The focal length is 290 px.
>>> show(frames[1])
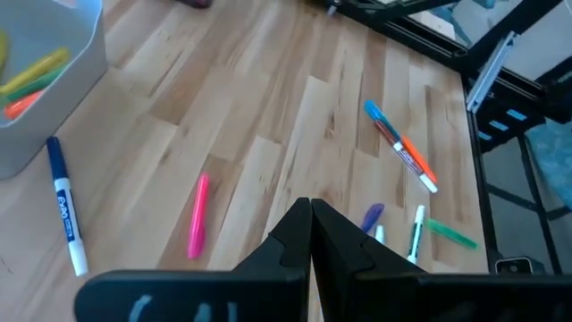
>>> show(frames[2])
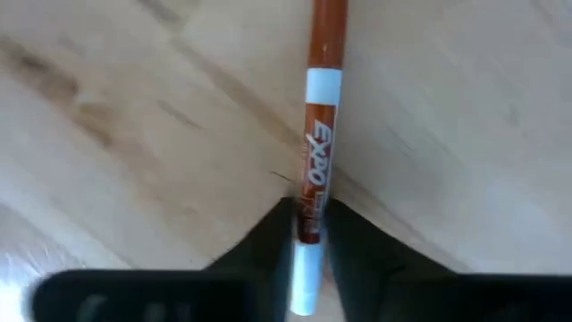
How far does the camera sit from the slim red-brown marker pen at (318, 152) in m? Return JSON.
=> {"value_m": 0.080}
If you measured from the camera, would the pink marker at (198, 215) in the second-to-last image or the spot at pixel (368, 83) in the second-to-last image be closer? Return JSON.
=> {"value": "pink marker at (198, 215) in the second-to-last image"}
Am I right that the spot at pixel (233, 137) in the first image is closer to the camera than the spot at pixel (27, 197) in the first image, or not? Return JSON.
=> {"value": false}
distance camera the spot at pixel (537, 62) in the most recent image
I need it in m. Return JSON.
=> {"value_m": 0.081}
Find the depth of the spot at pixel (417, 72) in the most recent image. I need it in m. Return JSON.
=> {"value_m": 0.082}
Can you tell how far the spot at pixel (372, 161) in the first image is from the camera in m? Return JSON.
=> {"value_m": 0.413}
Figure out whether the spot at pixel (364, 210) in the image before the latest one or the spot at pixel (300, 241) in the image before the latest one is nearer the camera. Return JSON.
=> {"value": "spot at pixel (300, 241) in the image before the latest one"}
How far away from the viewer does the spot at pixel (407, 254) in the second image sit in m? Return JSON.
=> {"value_m": 0.066}
